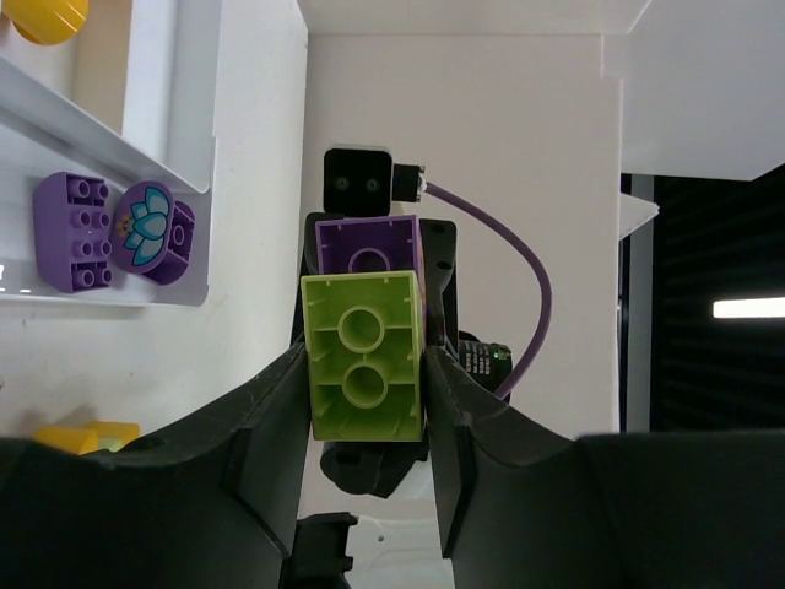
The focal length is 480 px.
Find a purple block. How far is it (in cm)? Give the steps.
Pixel: (377, 244)
Edges: (317, 253), (419, 249)
Span in pixels = √((419 - 317)² + (253 - 249)²) = 102 px
Physical span ≈ 3.3 cm
Depth = focal length · physical span / span in pixels = 480 · 3.3 / 102 = 15.5 cm
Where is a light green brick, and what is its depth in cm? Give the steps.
Pixel: (363, 318)
Edges: (360, 274), (369, 441)
Span in pixels = √((369 - 360)² + (441 - 274)²) = 167 px
Physical span ≈ 4.7 cm
Depth = focal length · physical span / span in pixels = 480 · 4.7 / 167 = 13.5 cm
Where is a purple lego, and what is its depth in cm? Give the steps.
Pixel: (71, 220)
Edges: (69, 173), (74, 290)
Span in pixels = √((74 - 69)² + (290 - 173)²) = 117 px
Physical span ≈ 6.2 cm
Depth = focal length · physical span / span in pixels = 480 · 6.2 / 117 = 25.4 cm
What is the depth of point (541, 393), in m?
0.810
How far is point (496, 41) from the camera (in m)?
0.825
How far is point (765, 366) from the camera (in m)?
3.054
